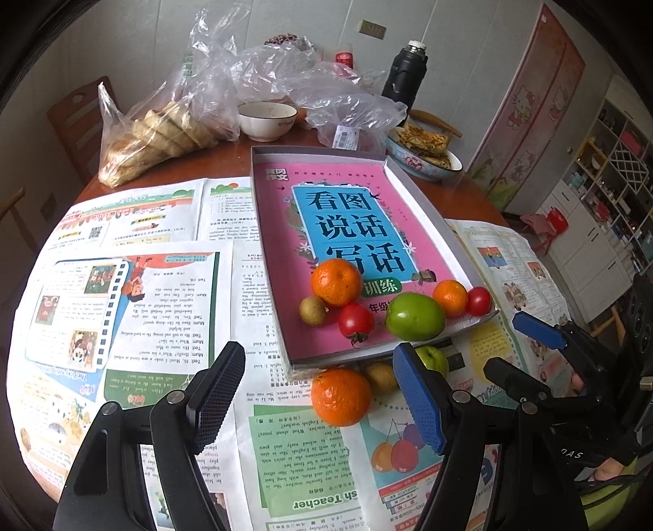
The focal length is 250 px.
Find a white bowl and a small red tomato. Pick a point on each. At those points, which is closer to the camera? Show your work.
White bowl: pixel (264, 120), depth ≈ 34.8 cm
Small red tomato: pixel (357, 320), depth ≈ 18.7 cm
Comparison: 18.7 < 34.8
Answer: small red tomato
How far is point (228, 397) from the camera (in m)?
0.090
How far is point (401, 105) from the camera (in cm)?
34.9
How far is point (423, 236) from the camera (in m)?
0.309
